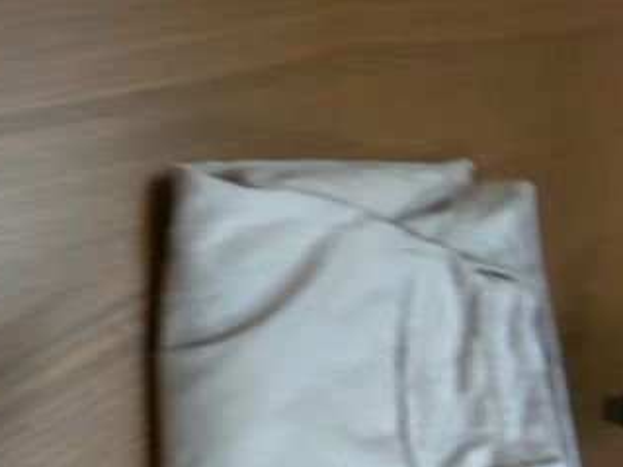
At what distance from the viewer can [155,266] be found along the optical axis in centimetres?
35.2

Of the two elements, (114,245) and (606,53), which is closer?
(114,245)

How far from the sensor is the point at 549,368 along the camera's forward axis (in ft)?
1.504

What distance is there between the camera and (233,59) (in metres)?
0.393

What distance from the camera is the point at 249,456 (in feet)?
1.035

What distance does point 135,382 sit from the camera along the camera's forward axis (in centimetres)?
34.0

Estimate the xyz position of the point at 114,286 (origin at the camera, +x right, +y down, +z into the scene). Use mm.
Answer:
(-109, 29, 337)

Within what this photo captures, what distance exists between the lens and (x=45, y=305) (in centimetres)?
31.5

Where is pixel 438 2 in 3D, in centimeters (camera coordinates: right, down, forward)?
(9.2, -17.1, 49.9)

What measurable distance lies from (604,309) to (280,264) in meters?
0.373

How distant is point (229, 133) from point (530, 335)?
0.245 m

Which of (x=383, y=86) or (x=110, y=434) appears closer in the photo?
(x=110, y=434)

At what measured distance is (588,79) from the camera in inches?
23.47

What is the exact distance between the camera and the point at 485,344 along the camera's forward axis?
0.424m

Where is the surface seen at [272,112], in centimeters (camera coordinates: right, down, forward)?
(-2.6, -7.6, 40.7)

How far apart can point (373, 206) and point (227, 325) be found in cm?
11.8

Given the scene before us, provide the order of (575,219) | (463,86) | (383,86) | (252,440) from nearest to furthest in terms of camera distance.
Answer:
(252,440) → (383,86) → (463,86) → (575,219)

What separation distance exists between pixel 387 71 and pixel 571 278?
0.244 metres

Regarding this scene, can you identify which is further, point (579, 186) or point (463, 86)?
point (579, 186)

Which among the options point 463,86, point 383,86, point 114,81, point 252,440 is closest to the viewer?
point 252,440

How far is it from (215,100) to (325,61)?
0.089 metres

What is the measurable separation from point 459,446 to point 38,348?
258mm

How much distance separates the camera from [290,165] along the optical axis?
37.0cm
